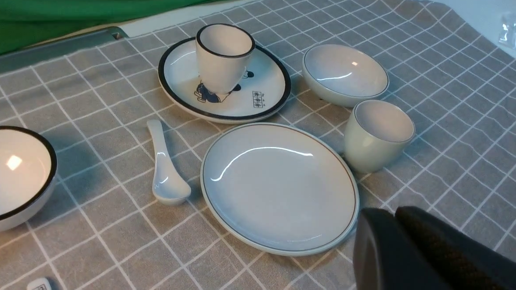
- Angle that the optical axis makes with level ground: 47 deg
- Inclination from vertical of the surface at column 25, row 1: 15 deg
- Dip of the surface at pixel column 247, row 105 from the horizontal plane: 2 deg
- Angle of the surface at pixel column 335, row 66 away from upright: 35 deg
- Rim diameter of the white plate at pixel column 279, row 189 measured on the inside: 17 cm
